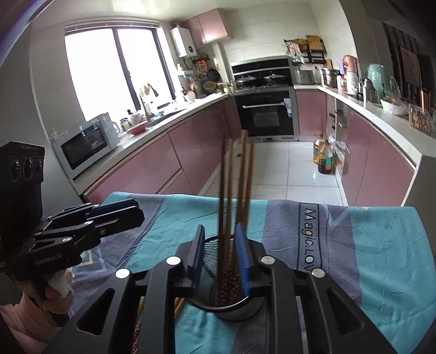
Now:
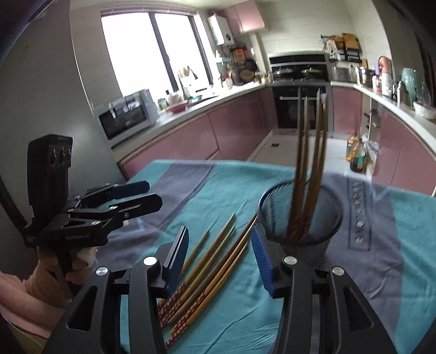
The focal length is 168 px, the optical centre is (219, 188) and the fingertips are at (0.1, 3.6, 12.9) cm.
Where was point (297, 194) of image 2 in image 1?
[222, 250]
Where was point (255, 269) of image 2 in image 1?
[199, 310]
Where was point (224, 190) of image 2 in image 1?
[172, 227]
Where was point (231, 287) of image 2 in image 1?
[179, 326]
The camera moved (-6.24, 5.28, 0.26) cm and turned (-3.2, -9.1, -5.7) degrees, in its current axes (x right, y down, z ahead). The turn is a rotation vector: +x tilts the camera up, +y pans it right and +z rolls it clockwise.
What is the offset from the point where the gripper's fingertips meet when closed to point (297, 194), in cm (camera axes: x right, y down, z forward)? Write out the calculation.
Same point in image 1: (222, 250)
Lens distortion: too large to triangulate
Depth by eye ≈ 17.1 cm
Right of the camera ≈ 8.7 cm
Down from the camera ≈ 0.7 cm
Offset = (right, down, depth) − fingertips = (8.7, 0.7, 17.1) − (0.1, 3.6, 12.9) = (8.6, -2.9, 4.2) cm
Between the fingers? no
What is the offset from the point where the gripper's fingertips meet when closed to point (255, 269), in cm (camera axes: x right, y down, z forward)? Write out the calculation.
Same point in image 1: (199, 310)
Lens distortion: too large to triangulate
Depth by eye ≈ 20.2 cm
Right of the camera ≈ 4.8 cm
Down from the camera ≈ 10.8 cm
Offset = (right, down, depth) − fingertips = (4.8, 10.8, 20.2) − (0.1, 3.6, 12.9) = (4.7, 7.2, 7.3) cm
Between the fingers? no
